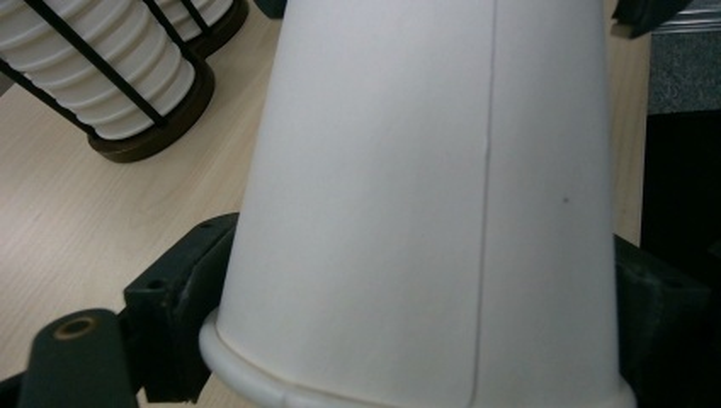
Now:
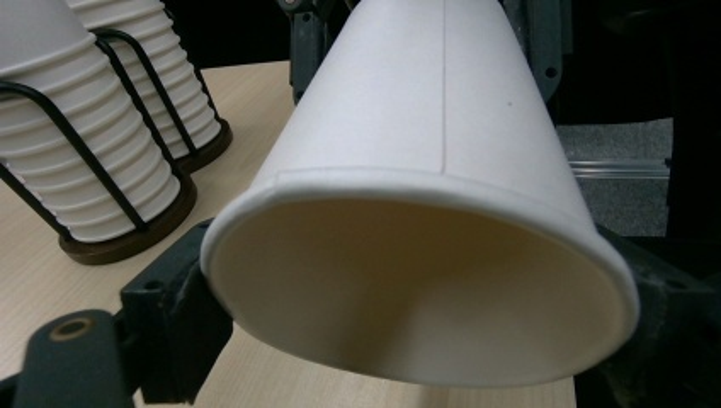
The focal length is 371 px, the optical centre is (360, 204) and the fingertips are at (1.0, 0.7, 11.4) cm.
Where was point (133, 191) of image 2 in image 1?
[142, 82]
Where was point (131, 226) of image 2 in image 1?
[150, 122]
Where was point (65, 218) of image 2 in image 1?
[83, 115]
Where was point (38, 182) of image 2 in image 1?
[42, 78]
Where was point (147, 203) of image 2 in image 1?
[160, 94]
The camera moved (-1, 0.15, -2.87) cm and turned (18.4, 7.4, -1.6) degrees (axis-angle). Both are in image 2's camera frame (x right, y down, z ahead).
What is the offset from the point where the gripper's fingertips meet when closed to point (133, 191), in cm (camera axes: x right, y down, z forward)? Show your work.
In image 1: (142, 82)
Lens distortion: small
Corrected for the turn = (142, 82) rotated by (-18.4, -7.4, 1.6) degrees = (89, 194)
Parallax in x = 89 − 133 = -44 px
Pixels from centre = 89 − 360 = -271 px
Depth = (focal length × move right − pixels from centre × move ahead) / parallax = (371 × (-1) − (-271) × (-2.87)) / (-44) = (-371 − 777.77) / (-44) = -1148.77 / (-44) = 26.1 cm
Right of the camera = (x − centre x) × depth / focal length = (133 − 360) × 26.1 / 371 = -16.0 cm
Down from the camera = (y − centre y) × depth / focal length = (191 − 204) × 26.1 / 371 = -0.9 cm
Offset = (right, down, depth) − fingertips = (-16.0, -0.9, 26.1) − (1.0, 0.7, 11.4) = (-17.0, -1.6, 14.7) cm
Would the fingertips close on that exact spot? no
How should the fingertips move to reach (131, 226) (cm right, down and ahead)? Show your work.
In image 1: (150, 122)
Lens distortion: small
Corrected for the turn = (150, 122) rotated by (-18.4, -7.4, 1.6) degrees = (88, 234)
Parallax in x = 88 − 131 = -43 px
Pixels from centre = 88 − 360 = -272 px
Depth = (focal length × move right − pixels from centre × move ahead) / parallax = (371 × (-1) − (-272) × (-2.87)) / (-43) = (-371 − 780.64) / (-43) = -1151.64 / (-43) = 26.8 cm
Right of the camera = (x − centre x) × depth / focal length = (131 − 360) × 26.8 / 371 = -16.5 cm
Down from the camera = (y − centre y) × depth / focal length = (226 − 204) × 26.8 / 371 = 1.6 cm
Offset = (right, down, depth) − fingertips = (-16.5, 1.6, 26.8) − (1.0, 0.7, 11.4) = (-17.5, 0.9, 15.4) cm
Would the fingertips close on that exact spot? no
